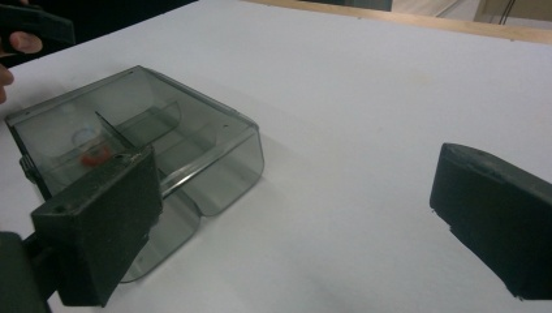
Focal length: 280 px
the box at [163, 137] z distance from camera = 27 cm
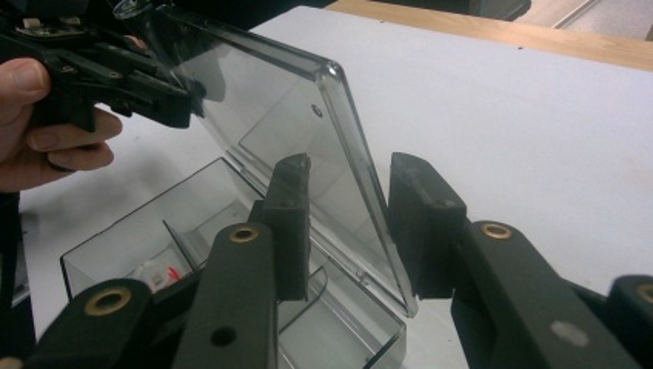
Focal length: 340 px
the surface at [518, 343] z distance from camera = 5 cm
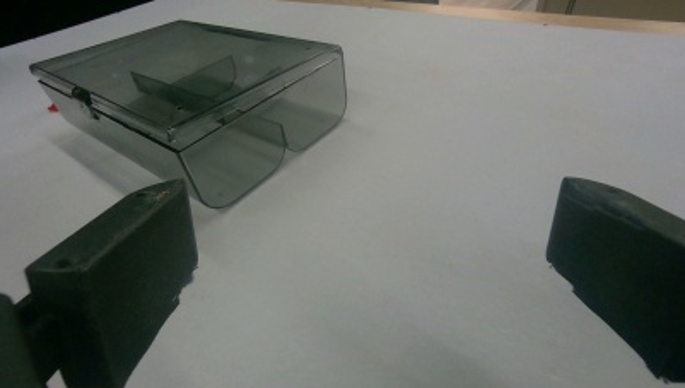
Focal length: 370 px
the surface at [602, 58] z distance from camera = 29 cm
